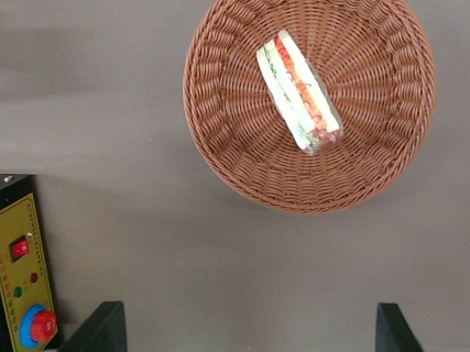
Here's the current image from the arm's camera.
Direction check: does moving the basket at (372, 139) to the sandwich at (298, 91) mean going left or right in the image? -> Left.
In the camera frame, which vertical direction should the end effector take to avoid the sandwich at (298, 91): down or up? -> Down.
